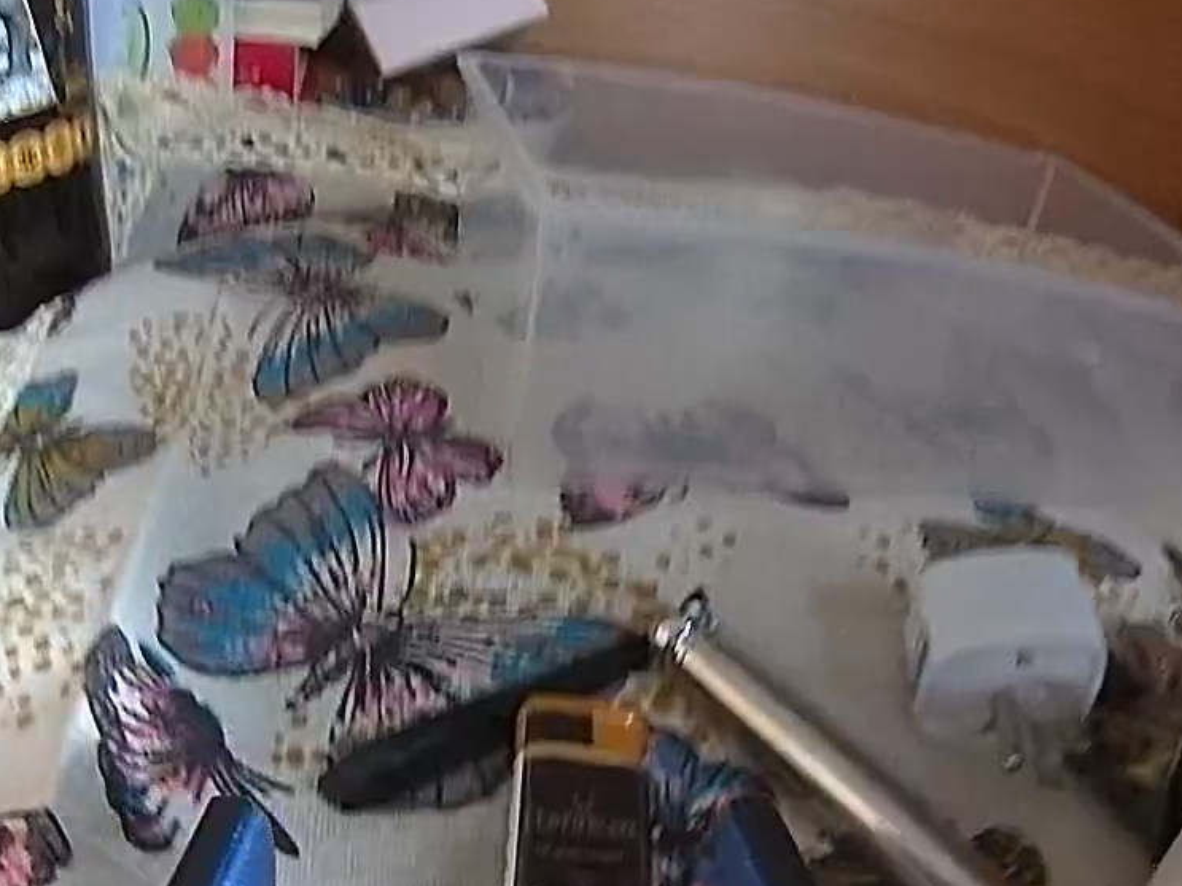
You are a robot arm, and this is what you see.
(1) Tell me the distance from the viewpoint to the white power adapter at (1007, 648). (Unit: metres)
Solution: 0.167 m
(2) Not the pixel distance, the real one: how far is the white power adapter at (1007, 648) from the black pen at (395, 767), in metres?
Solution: 0.117 m
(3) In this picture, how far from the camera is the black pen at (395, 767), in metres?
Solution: 0.164 m
